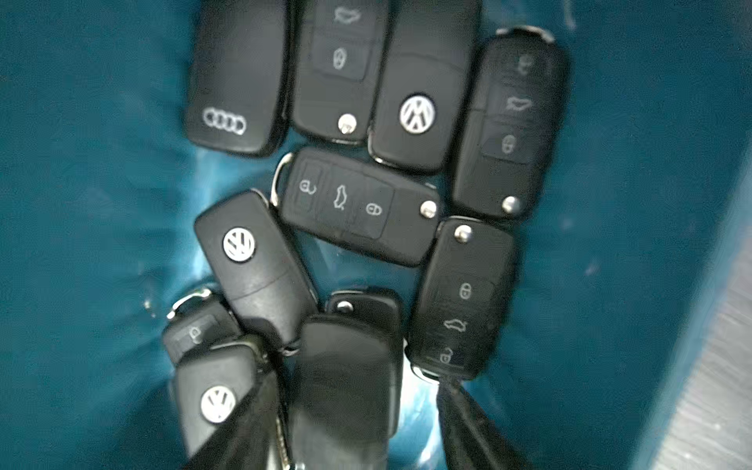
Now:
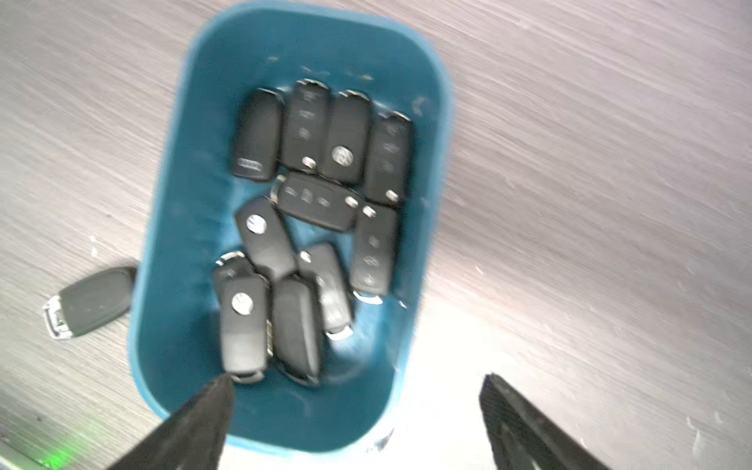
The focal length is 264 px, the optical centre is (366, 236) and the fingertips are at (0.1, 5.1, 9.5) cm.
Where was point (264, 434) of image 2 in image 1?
out of view
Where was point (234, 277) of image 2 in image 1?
[201, 349]
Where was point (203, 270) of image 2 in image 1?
[146, 322]
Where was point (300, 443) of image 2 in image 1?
out of view
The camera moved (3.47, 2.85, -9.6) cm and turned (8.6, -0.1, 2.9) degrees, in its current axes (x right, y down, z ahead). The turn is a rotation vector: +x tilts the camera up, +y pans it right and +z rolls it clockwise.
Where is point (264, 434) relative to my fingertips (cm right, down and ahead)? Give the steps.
In image 1: out of view, so can't triangulate
Depth ≈ 15.5 cm
Right of the camera ≈ -6.0 cm
Down from the camera ≈ 10.9 cm
From the fingertips = (right, down, depth) − fingertips = (-6.0, 10.9, 15.5) − (0.1, 5.1, 9.5) = (-6.1, 5.8, 6.0) cm
Would the fingertips close on that exact spot? no
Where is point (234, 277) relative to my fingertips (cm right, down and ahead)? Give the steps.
In image 1: (201, 349)
Lens distortion: small
With the camera's turn undone = (201, 349) rotated by (-8.6, 0.1, -2.9) degrees = (195, 409)
Shift in y = 409 − 277 = 132 px
Pixels from centre = 409 − 236 = 173 px
Depth = (focal length × move down − pixels from centre × move ahead) ÷ shift = (264 × 2.85 − 173 × (-9.6)) ÷ 132 = (752.4 − (-1660.8)) ÷ 132 = 2413.2 ÷ 132 = 18.3 cm
Right of the camera ≈ -9.1 cm
Down from the camera ≈ 2.7 cm
From the fingertips = (right, down, depth) − fingertips = (-9.1, 2.7, 18.3) − (0.1, 5.1, 9.5) = (-9.2, -2.4, 8.8) cm
Would the fingertips close on that exact spot? no
